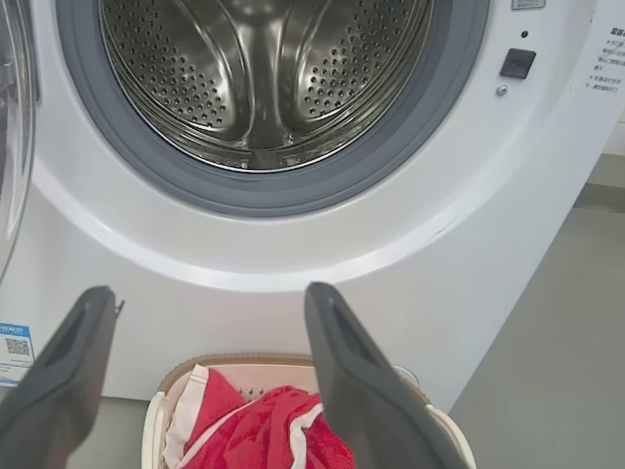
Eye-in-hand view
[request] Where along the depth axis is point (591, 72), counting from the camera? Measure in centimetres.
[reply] 42.3 centimetres
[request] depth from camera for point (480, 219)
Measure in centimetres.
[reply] 49.3 centimetres
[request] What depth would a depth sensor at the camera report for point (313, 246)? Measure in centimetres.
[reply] 51.4 centimetres
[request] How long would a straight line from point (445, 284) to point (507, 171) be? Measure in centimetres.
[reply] 12.4 centimetres
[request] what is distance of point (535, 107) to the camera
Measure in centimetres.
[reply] 44.9 centimetres
